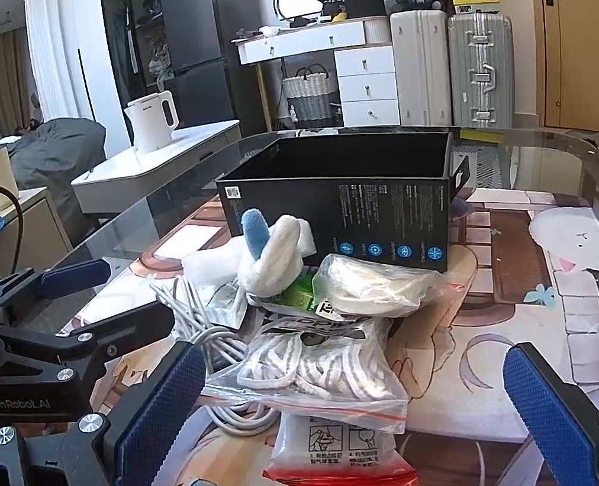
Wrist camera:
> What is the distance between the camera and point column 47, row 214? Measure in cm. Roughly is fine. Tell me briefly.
Looks like 68 cm.
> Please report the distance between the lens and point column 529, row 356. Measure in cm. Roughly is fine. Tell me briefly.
Roughly 8 cm.
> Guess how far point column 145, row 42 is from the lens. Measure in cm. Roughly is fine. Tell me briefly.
245 cm, roughly.
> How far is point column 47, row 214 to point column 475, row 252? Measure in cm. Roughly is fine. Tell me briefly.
Approximately 84 cm.
